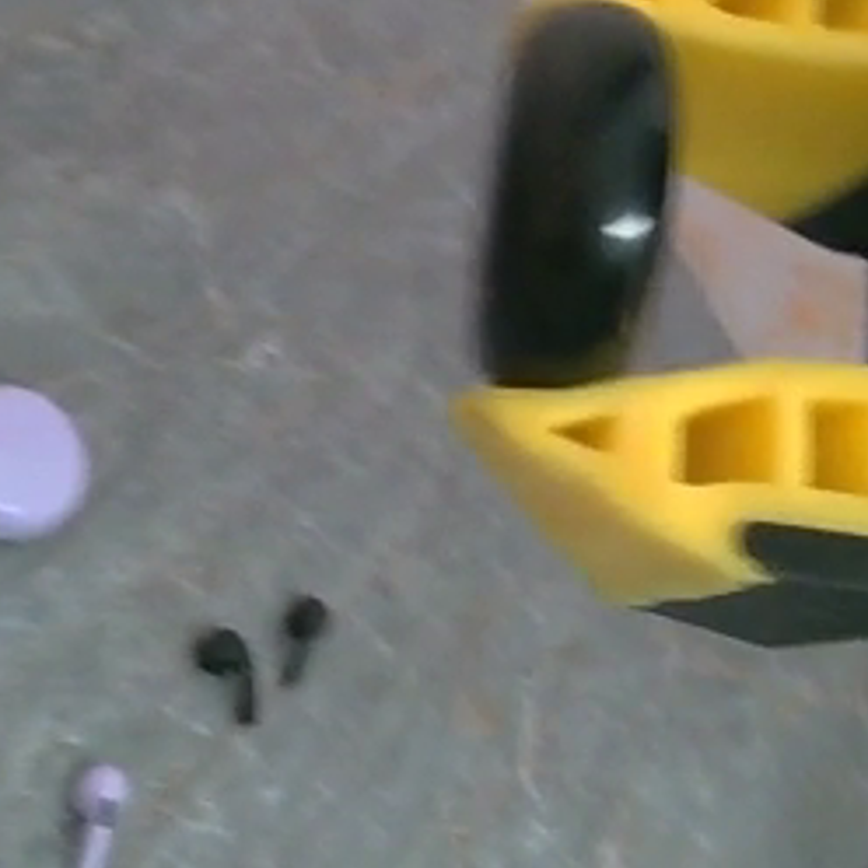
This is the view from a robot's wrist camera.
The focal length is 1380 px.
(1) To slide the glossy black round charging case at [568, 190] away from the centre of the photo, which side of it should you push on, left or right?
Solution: left
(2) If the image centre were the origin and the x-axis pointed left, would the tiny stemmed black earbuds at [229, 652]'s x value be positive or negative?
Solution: positive
